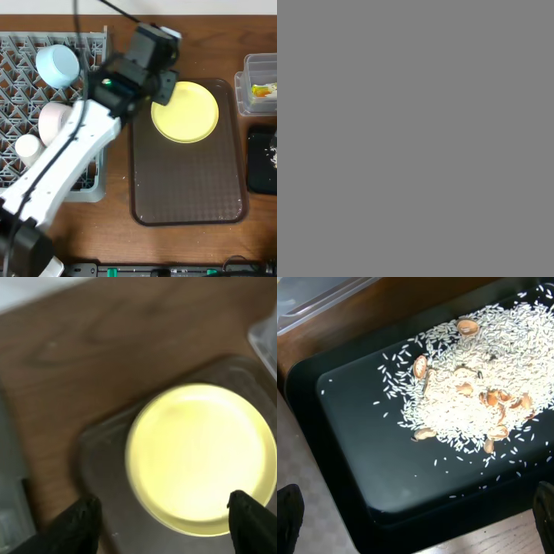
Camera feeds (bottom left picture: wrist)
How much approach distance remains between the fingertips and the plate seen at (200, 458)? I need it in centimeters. The along-axis distance from the fingertips to the plate seen at (200, 458) works out to 19.6cm.
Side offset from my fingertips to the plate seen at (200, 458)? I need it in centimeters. The TCP must translate sideways to align with the plate seen at (200, 458), by 5.0cm to the right.
